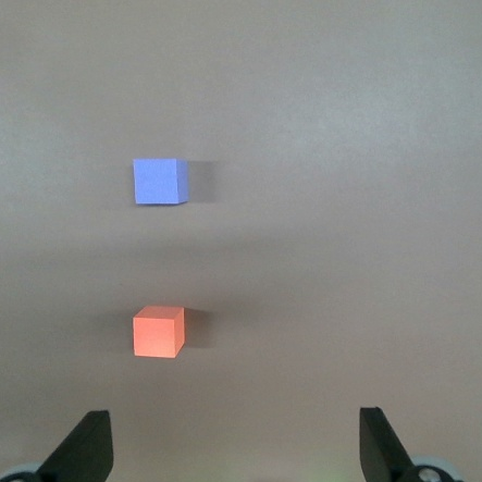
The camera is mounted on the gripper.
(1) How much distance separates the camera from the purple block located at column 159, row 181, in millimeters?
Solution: About 574 millimeters.
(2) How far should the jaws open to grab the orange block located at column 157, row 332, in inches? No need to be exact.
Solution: About 3 inches.
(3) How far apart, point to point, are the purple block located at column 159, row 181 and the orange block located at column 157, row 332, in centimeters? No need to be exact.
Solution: About 22 centimeters.
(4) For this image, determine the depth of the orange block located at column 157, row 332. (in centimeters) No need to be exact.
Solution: About 62 centimeters.
